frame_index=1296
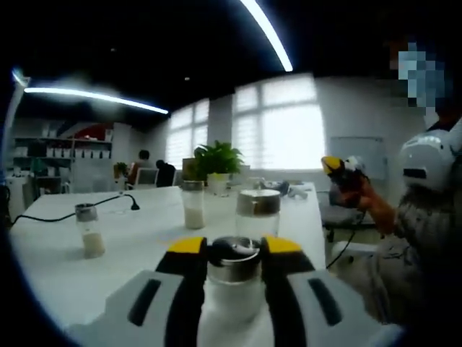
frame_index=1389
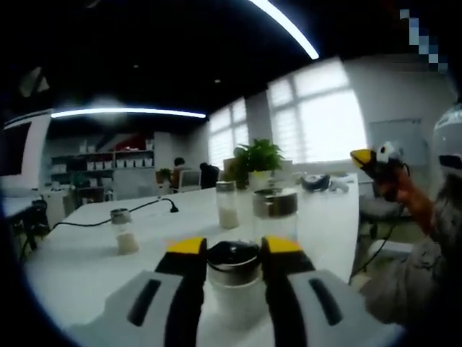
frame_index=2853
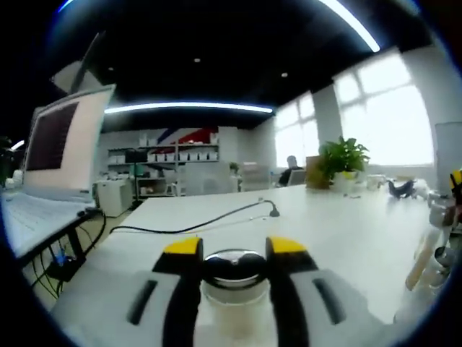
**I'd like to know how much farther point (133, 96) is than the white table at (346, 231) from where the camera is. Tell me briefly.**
Something like 2.57 meters.

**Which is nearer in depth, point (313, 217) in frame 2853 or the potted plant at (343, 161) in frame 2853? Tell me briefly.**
point (313, 217) in frame 2853

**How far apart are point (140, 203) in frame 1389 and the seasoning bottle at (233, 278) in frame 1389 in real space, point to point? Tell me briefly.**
Approximately 0.87 meters.

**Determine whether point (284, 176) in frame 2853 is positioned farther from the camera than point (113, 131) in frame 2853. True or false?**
false

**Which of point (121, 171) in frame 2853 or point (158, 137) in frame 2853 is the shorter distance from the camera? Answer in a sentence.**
Point (121, 171) in frame 2853 is closer to the camera.

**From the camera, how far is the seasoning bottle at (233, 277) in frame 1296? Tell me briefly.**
Around 0.09 meters.

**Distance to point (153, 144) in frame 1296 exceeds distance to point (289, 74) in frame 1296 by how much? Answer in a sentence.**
I'd say 2.31 meters.

